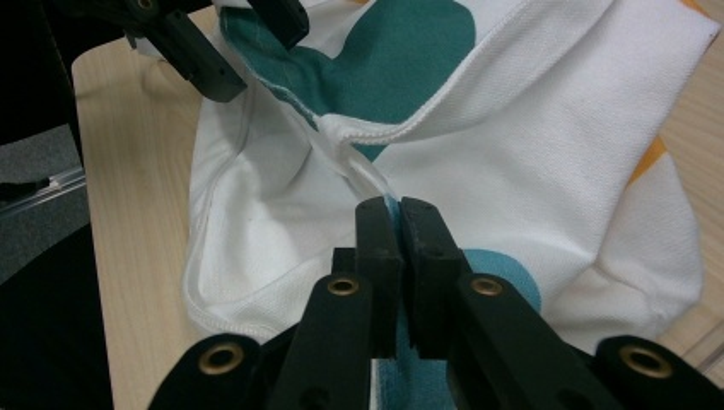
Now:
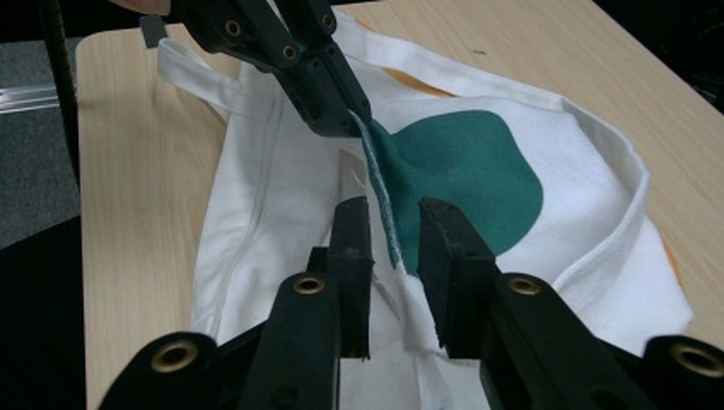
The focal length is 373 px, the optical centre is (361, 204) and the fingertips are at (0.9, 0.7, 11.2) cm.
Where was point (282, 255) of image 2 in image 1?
[265, 174]
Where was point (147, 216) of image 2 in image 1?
[147, 174]
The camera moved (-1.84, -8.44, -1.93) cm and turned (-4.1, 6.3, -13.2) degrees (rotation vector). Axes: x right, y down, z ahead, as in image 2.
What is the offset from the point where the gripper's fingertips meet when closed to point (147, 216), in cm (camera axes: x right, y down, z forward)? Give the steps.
Same point in image 1: (147, 174)
Lens distortion: small
Corrected for the turn = (147, 174) rotated by (4.1, -6.3, 13.2) degrees = (103, 86)
Disparity in y = 86 - 216 = -130 px
Pixels from centre = 86 - 204 = -118 px
Depth = (focal length * move down - pixels from centre * move ahead) / disparity = (373 * (-8.44) - (-118) * (-1.93)) / (-130) = (-3148.12 - 227.74) / (-130) = -3375.86 / (-130) = 26.0 cm
Right of the camera = (x - centre x) * depth / focal length = (147 - 361) * 26.0 / 373 = -14.9 cm
Down from the camera = (y - centre y) * depth / focal length = (216 - 204) * 26.0 / 373 = 0.8 cm
Offset = (right, down, depth) - fingertips = (-14.9, 0.8, 26.0) - (0.9, 0.7, 11.2) = (-15.8, 0.1, 14.8) cm
Between the fingers? no
